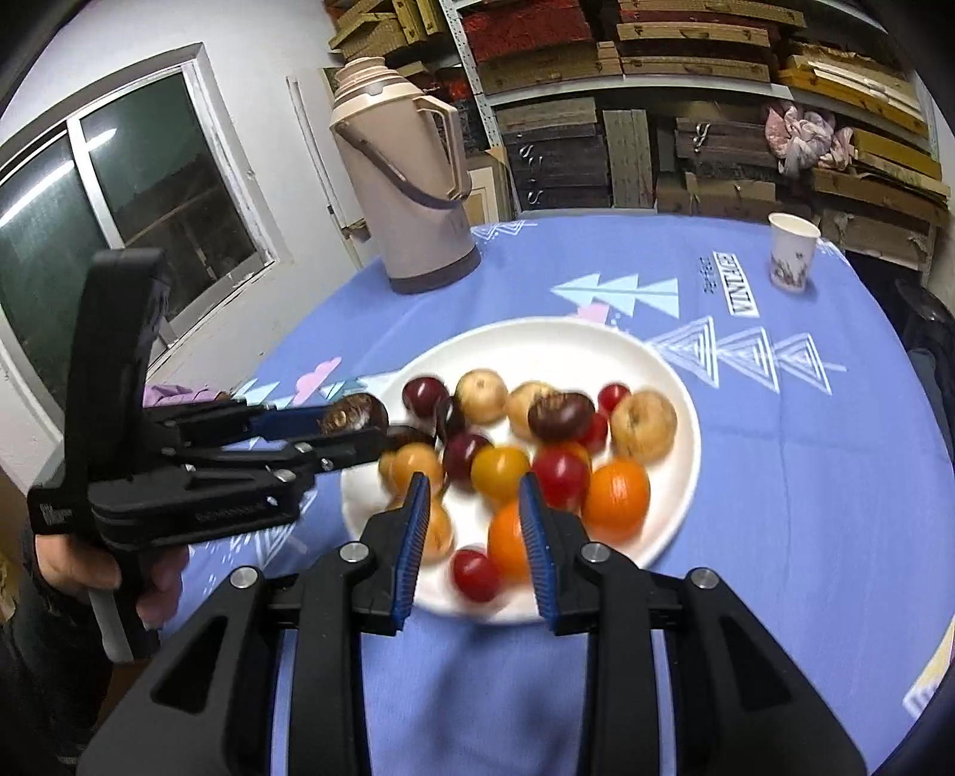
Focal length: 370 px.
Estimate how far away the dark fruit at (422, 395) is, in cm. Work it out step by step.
Physical size ≈ 3.4 cm
Endpoints: (411, 412), (435, 377)
Apparent size = √((435 - 411)² + (412 - 377)²) = 42 px
Depth = focal length × physical size / apparent size = 370 × 3.4 / 42 = 30.0 cm
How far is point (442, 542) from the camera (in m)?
0.206
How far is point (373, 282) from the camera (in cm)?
63.6
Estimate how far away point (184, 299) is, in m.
1.051
